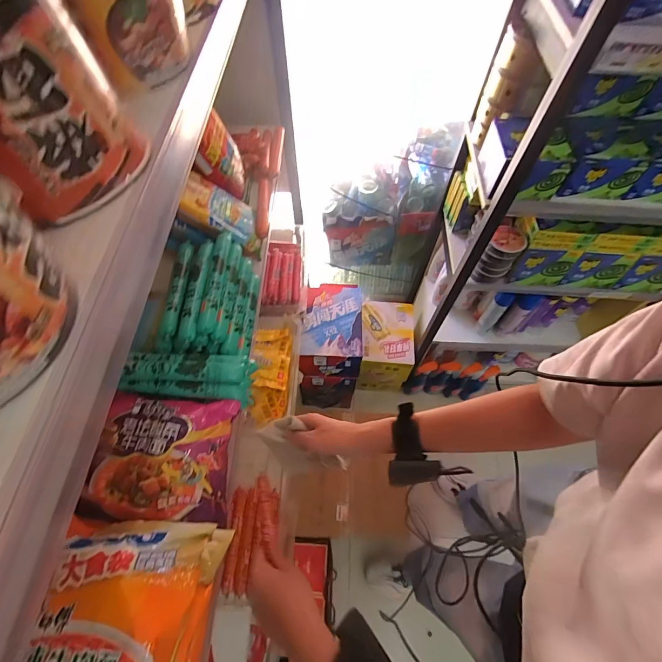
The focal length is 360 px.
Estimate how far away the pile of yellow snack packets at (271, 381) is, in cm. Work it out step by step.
Endpoints: (271, 328), (266, 423)
True size ≈ 20.6 cm
Size in pixels = √((271 - 266)² + (423 - 328)²) = 95 px
Depth = focal length · true size / size in pixels = 360 · 20.6 / 95 = 78.1 cm
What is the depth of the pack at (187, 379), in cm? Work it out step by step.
Endpoints: (123, 367), (252, 383)
True size ≈ 16.1 cm
Size in pixels = √((252 - 123)² + (383 - 367)²) = 130 px
Depth = focal length · true size / size in pixels = 360 · 16.1 / 130 = 44.6 cm
